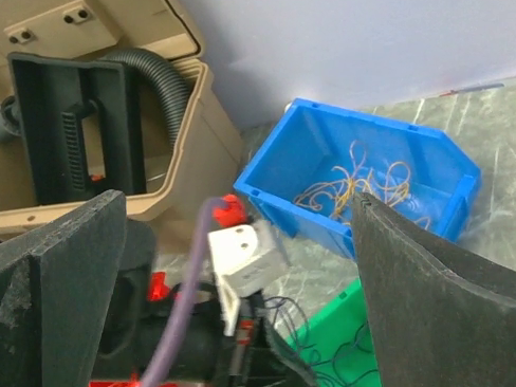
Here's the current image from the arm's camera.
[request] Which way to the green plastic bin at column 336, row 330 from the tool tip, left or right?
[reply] right
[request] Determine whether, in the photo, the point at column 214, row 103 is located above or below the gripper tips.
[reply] above
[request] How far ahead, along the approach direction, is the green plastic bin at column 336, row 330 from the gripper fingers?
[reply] 77 mm
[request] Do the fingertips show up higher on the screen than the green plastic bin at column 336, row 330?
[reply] yes
